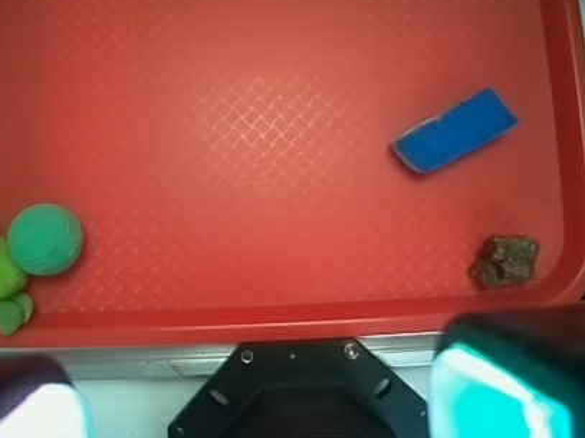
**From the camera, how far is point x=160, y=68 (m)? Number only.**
0.288

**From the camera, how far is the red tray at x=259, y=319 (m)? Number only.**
0.273

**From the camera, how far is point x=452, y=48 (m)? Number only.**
0.303

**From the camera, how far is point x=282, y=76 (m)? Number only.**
0.293

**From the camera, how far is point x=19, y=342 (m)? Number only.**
0.266

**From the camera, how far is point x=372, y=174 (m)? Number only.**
0.294

